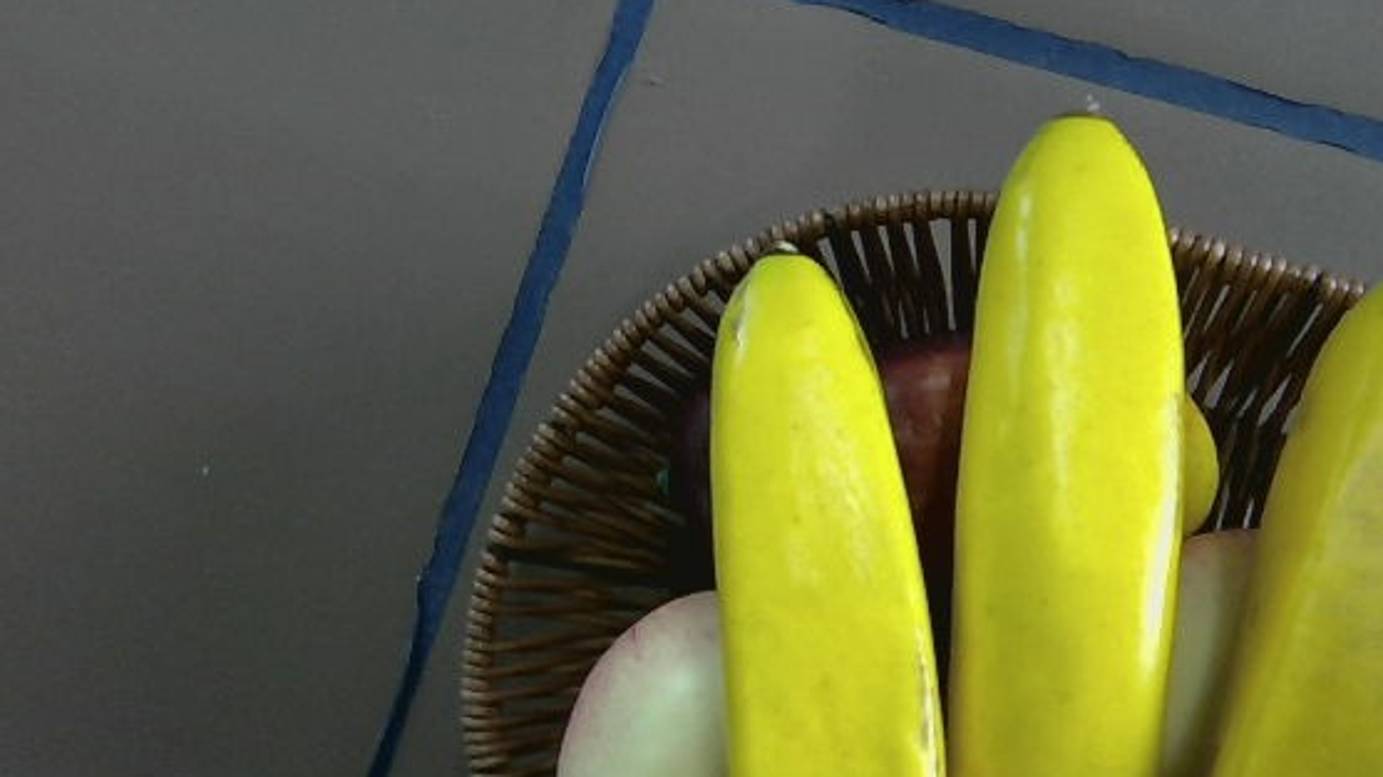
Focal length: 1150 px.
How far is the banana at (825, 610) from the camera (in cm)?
20.4
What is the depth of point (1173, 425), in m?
0.209
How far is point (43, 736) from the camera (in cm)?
33.3
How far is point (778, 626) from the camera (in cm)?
19.8
